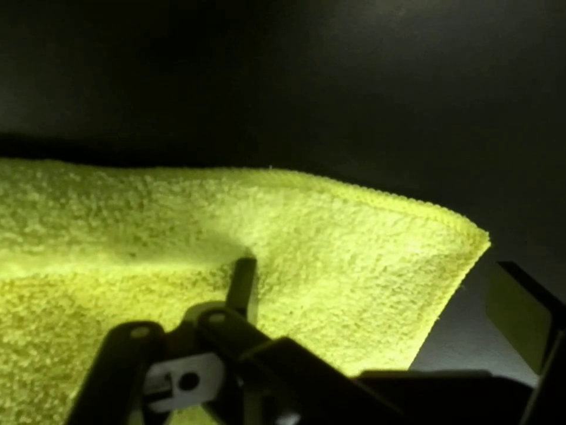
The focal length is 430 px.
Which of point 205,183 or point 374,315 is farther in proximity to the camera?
point 374,315

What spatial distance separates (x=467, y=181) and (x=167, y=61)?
0.382ft

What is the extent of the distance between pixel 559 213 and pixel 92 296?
18.4cm

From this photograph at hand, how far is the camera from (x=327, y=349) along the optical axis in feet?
0.562

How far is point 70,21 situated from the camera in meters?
0.122

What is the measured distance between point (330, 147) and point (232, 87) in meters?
0.039

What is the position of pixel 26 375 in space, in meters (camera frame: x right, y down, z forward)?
(-0.082, 0.052, 0.140)

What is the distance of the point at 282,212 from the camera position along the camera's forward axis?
0.481 feet

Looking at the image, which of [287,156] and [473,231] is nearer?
[287,156]

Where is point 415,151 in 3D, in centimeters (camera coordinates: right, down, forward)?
(4.8, -2.2, 15.7)

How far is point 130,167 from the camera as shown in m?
0.139

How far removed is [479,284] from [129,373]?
0.147 meters

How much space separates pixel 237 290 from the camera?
0.133 m

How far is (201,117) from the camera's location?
0.138m

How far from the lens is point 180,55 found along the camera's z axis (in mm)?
131

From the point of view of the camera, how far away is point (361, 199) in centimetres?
15.2

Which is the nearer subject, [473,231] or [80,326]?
[80,326]

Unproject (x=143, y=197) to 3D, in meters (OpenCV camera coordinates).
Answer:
(-0.042, -0.005, 0.133)

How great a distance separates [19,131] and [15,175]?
0.049 feet

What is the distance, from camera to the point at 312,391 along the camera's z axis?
0.082 metres
